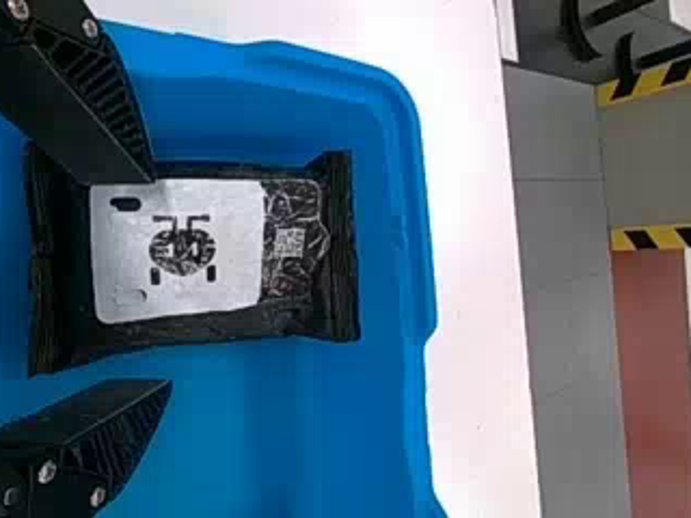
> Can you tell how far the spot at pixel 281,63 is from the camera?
Approximately 17.3 cm.
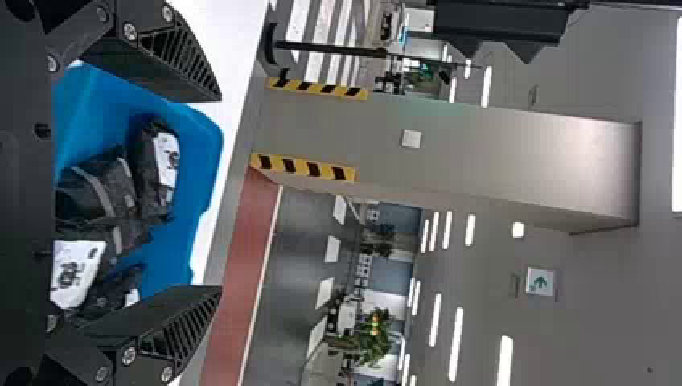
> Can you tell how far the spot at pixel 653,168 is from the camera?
Approximately 220.2 cm.
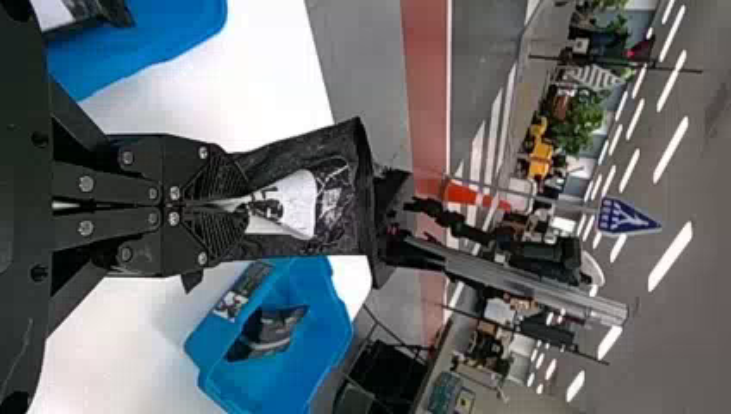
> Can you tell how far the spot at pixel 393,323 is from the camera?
Approximately 393.6 cm.
